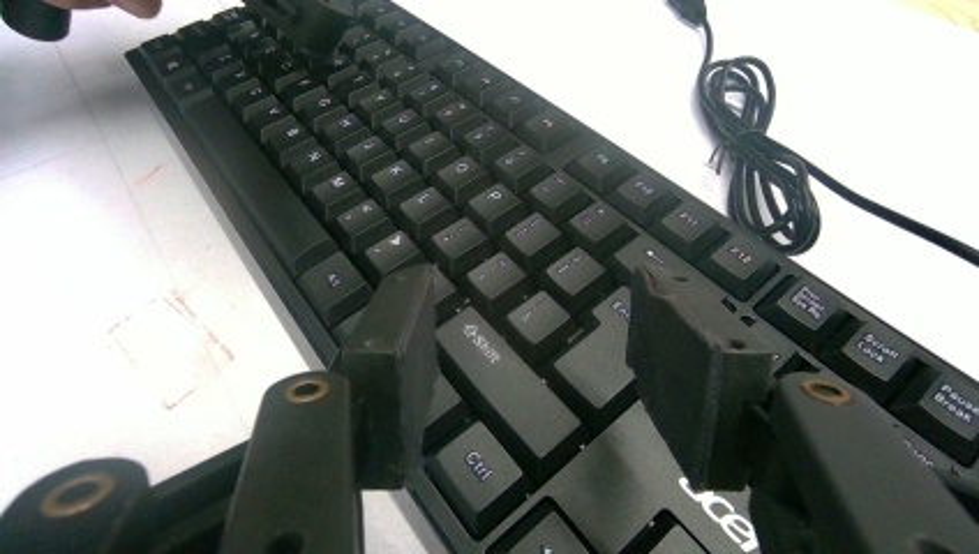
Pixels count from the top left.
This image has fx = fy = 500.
**Question:** nearer the camera? the keyboard or the Ctrl key seen at (481,481)
Answer in JSON.
**Answer:** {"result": "Ctrl key"}

**Question:** I'm about to grab the Ctrl key seen at (481,481). How wide is it? In mm, please. No need to be exact. Answer in JSON.
**Answer:** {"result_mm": 18}

